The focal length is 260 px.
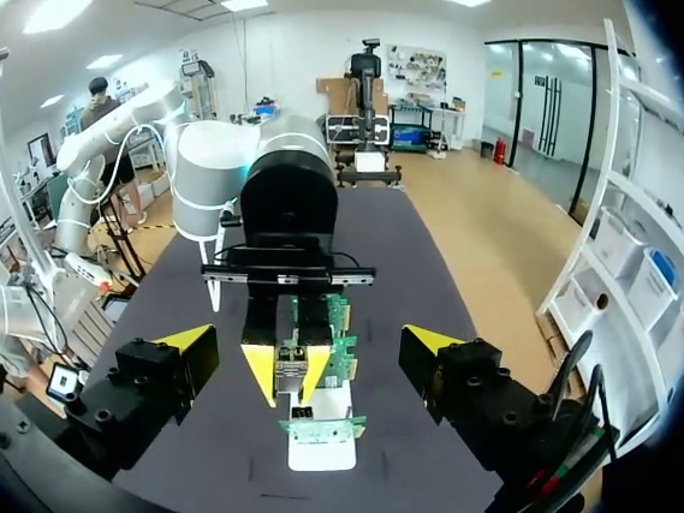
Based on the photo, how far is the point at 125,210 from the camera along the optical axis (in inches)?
85.85

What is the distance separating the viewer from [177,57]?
248.7cm

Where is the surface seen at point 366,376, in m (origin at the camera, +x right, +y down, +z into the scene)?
(0.036, 0.169, 0.329)

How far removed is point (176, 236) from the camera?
60.1cm

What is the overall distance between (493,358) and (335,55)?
4.119 metres

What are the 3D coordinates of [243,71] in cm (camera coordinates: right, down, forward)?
(-143.1, -279.3, 286.5)

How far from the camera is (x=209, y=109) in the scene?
2975 millimetres

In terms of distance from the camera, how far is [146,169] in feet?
10.669

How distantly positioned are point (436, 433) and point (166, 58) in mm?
5082

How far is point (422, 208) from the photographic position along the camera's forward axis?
2.205 metres

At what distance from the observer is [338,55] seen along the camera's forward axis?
2901 mm

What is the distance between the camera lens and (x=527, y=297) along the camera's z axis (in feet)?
4.371

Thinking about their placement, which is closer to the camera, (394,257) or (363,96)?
(394,257)

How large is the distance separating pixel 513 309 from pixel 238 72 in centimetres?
434.4

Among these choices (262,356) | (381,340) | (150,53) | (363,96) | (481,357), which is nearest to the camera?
(481,357)

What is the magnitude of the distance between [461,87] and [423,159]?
1.689m

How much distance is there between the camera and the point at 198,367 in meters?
0.080

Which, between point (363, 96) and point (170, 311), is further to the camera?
point (363, 96)

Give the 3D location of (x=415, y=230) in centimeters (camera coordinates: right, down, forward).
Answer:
(18.3, -6.4, 61.4)

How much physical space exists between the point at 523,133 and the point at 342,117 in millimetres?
2878

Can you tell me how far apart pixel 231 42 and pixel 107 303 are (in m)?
3.901

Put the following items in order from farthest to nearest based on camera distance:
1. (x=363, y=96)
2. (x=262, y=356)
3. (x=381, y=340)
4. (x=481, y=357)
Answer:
(x=363, y=96), (x=381, y=340), (x=262, y=356), (x=481, y=357)

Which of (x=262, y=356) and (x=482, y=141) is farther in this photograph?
(x=482, y=141)
